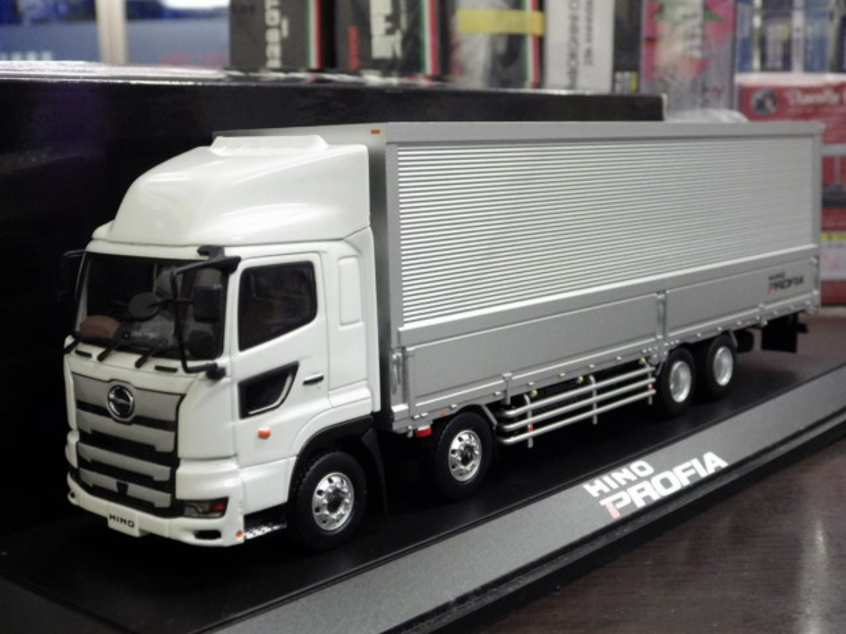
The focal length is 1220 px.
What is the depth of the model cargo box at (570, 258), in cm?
36.5
